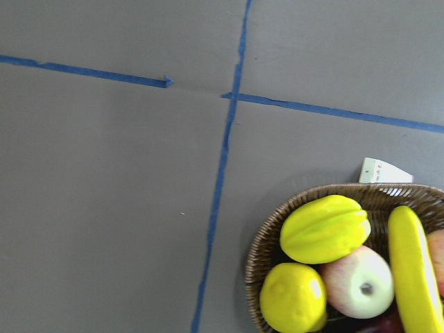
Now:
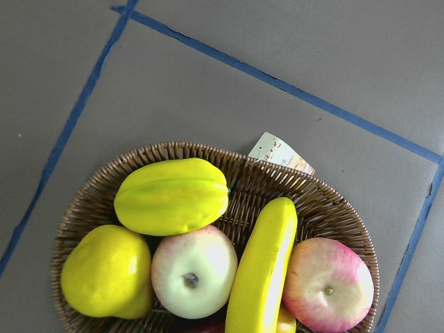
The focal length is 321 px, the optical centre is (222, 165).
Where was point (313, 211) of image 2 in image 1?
[425, 209]
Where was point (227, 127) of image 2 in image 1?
[335, 163]
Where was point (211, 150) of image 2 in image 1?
[341, 186]
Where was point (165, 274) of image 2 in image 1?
[346, 289]
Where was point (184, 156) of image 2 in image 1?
[318, 196]
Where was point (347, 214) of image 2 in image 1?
out of view
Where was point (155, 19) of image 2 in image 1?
[256, 95]
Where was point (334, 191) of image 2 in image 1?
[441, 191]
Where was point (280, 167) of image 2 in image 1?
[396, 185]
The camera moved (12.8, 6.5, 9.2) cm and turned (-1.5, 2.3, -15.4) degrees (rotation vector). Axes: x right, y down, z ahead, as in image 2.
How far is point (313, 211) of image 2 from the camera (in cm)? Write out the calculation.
In image 1: (425, 209)
Lens distortion: small
Corrected for the turn = (425, 209) rotated by (1.5, -2.3, 15.4) degrees = (389, 249)
Disparity in x = 389 - 313 = 76 px
Pixels from centre = 389 - 222 = 167 px
Depth = (focal length × move right - pixels from centre × move ahead) / disparity = (321 × 12.8 - 167 × 9.2) / 76 = (4108.8 - 1536.4) / 76 = 2572.4 / 76 = 33.8 cm
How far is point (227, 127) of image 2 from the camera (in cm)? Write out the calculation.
In image 1: (335, 163)
Lens distortion: small
Corrected for the turn = (335, 163) rotated by (1.5, -2.3, 15.4) degrees = (318, 183)
Disparity in x = 318 - 227 = 91 px
Pixels from centre = 318 - 222 = 96 px
Depth = (focal length × move right - pixels from centre × move ahead) / disparity = (321 × 12.8 - 96 × 9.2) / 91 = (4108.8 - 883.2) / 91 = 3225.6 / 91 = 35.4 cm
